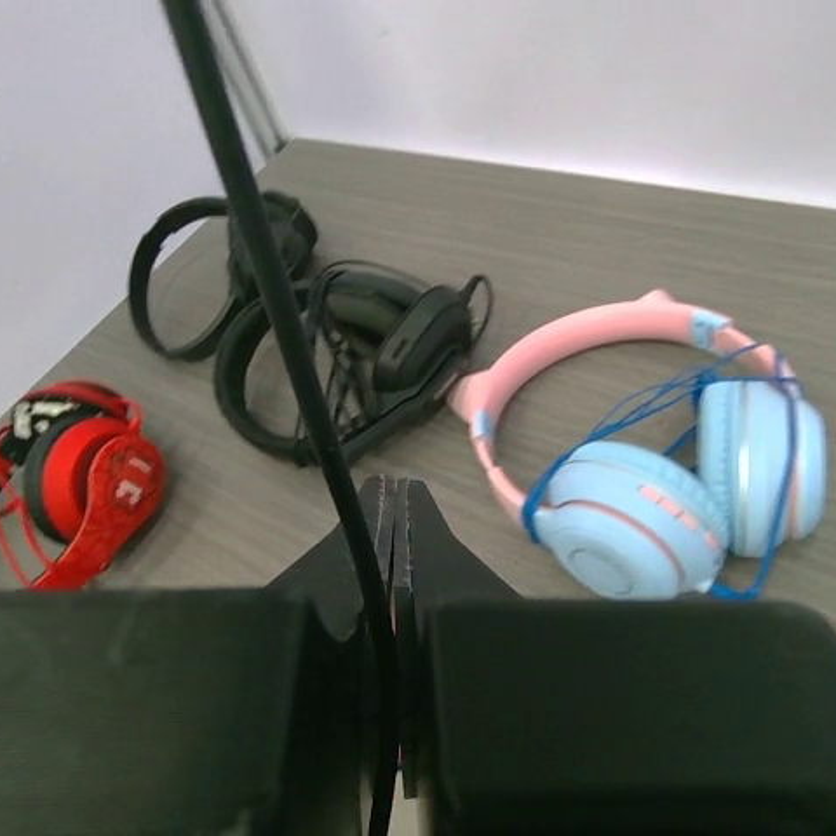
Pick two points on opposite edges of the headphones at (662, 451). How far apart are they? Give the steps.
Physical size ≈ 16.6 cm
Edges: (532, 539), (790, 367)
Apparent size = sqrt((790 - 532)^2 + (539 - 367)^2) = 310 px
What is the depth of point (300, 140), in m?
0.777
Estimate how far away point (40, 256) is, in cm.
65.5
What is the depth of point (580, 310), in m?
0.496
